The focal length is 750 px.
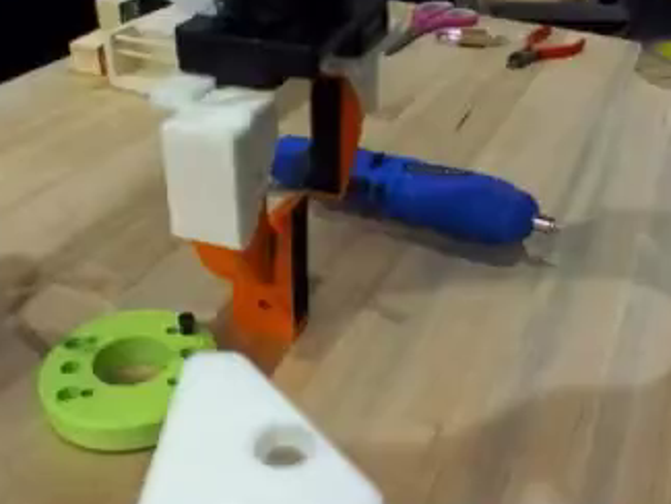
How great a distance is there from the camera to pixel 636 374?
0.411 meters

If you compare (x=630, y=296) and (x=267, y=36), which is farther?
(x=630, y=296)

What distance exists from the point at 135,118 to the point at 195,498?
0.595 m

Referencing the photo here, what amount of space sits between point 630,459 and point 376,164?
0.263m

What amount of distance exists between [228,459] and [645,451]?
29.8 cm

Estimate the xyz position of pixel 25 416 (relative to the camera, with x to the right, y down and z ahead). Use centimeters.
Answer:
(-15.2, 8.1, 37.9)

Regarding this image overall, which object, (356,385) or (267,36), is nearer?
(267,36)

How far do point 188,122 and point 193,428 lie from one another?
0.182m

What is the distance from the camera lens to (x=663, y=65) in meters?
0.781

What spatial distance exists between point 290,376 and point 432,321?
95 mm

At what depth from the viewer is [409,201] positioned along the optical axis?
0.513m

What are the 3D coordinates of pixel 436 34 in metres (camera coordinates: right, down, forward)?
(0.122, -0.263, 0.900)

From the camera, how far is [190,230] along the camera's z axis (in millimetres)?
315

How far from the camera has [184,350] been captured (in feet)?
1.286

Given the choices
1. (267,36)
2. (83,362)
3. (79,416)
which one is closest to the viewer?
(267,36)

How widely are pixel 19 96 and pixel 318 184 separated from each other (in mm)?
411

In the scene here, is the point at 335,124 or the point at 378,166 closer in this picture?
the point at 335,124

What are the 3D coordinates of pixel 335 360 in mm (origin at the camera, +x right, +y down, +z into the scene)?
(0, 60, 417)

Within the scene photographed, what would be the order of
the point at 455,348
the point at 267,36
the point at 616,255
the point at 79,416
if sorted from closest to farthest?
the point at 267,36, the point at 79,416, the point at 455,348, the point at 616,255

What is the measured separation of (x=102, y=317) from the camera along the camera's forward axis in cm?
44.5

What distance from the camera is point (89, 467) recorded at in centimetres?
35.4

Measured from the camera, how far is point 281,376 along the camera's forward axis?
15.97 inches

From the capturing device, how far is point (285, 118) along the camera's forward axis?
0.683 meters
